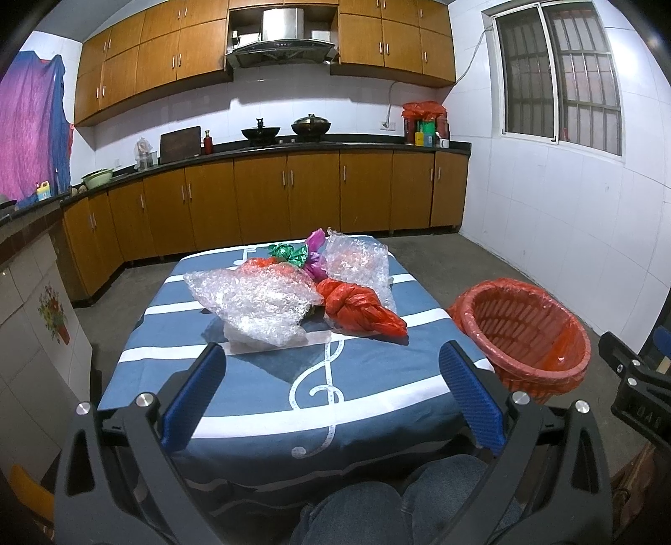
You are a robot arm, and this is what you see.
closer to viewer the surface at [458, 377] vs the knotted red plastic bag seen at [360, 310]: the surface at [458, 377]
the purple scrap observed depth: 18.6in
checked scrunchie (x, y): not visible
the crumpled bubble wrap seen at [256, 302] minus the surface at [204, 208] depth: -52.6in
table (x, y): [260, 394]
